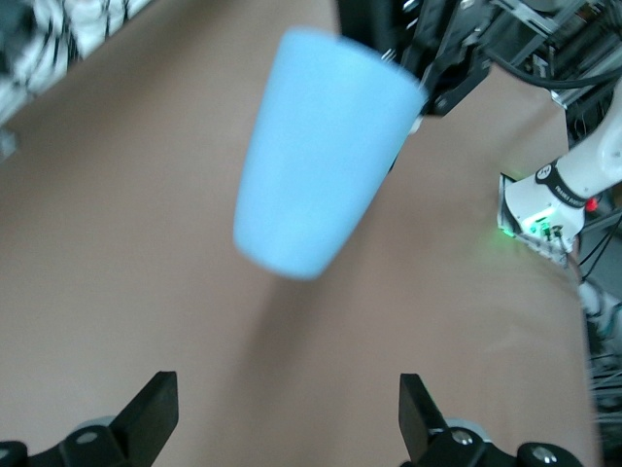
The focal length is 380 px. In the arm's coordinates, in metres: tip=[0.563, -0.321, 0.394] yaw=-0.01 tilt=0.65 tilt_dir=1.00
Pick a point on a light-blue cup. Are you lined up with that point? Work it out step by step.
Light-blue cup: at (340, 111)
Where the gripper would land, going straight down: (196, 408)
Offset right in the picture ~ 0.006 m
Offset up in the picture ~ 0.109 m
Picture right, in the arm's axes = (cos(yaw), sin(yaw)) = (cos(-0.01), sin(-0.01)) = (1.000, -0.010)
Picture up, in the arm's axes = (-sin(yaw), cos(yaw)) = (0.010, 1.000)
Move = offset right * picture right + offset up * picture up = 0.006 * (1.000, -0.010) + 0.109 * (0.010, 1.000) = (0.007, 0.109) m
Goal = tip + move = (0.563, -0.321) + (0.007, 0.109) = (0.570, -0.212) m
Length of the move = sqrt(0.007**2 + 0.109**2) = 0.109 m
Lined up (within 0.02 m)? 0.109 >= 0.02, so no
